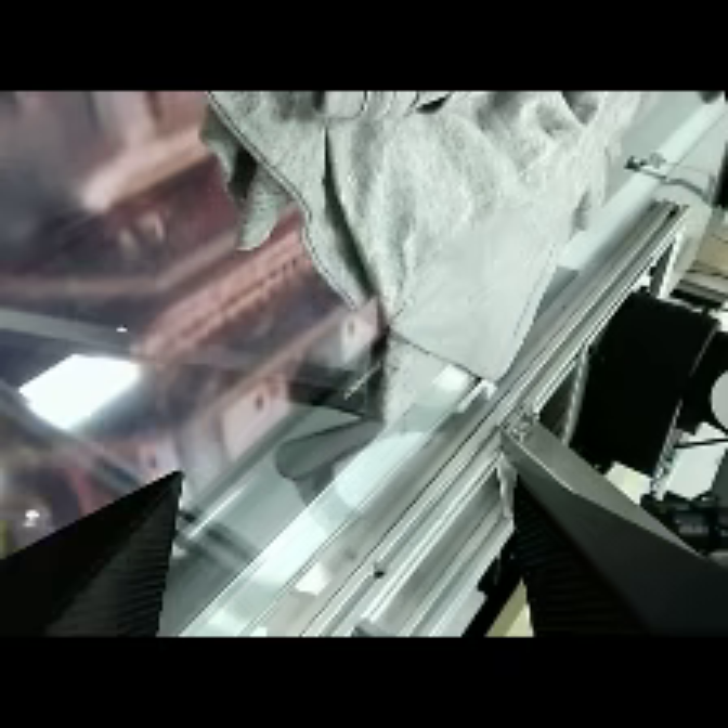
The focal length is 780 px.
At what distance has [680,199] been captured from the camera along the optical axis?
2.510 ft

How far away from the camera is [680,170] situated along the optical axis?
0.705 metres

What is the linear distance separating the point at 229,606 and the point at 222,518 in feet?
0.164

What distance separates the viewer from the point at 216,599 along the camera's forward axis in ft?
1.089

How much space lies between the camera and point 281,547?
360mm

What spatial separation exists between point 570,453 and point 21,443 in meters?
0.371

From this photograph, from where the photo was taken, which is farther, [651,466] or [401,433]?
[651,466]

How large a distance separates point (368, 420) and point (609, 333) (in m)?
0.301

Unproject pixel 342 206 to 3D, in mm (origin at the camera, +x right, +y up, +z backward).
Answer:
(1, 56, -255)

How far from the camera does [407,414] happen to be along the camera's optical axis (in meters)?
0.417

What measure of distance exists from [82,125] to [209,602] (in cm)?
20.9

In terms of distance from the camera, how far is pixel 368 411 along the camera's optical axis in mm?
382

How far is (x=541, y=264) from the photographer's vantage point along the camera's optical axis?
0.461 meters

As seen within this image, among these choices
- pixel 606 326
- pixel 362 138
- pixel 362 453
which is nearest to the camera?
pixel 362 138

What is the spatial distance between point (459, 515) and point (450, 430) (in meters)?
0.079

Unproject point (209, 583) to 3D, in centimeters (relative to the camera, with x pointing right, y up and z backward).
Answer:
(-5.3, -8.5, -31.9)

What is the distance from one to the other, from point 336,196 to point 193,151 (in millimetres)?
51

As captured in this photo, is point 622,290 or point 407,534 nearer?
point 407,534

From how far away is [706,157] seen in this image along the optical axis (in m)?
0.783

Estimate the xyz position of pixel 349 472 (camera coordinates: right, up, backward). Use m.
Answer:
(0.005, -0.048, -0.388)

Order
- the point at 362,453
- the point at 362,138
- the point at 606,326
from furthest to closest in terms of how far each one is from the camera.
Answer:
the point at 606,326
the point at 362,453
the point at 362,138

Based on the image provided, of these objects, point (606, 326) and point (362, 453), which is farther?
point (606, 326)

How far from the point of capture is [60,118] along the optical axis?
0.182m
